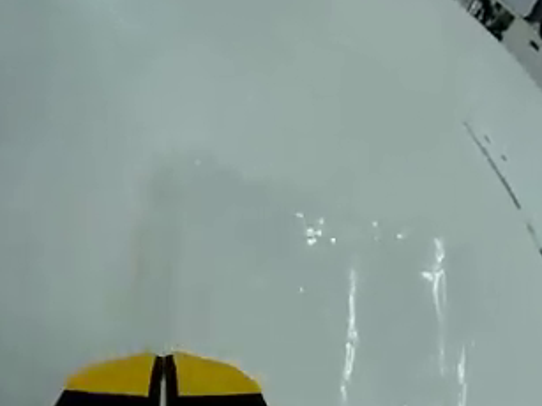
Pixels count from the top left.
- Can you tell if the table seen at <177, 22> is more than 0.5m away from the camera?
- No
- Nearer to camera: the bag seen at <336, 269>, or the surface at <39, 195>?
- The surface at <39, 195>
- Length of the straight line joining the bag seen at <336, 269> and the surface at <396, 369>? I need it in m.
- About 0.081m
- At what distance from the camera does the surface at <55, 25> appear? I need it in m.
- About 0.285m
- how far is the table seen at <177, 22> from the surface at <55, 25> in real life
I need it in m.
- About 0.126m
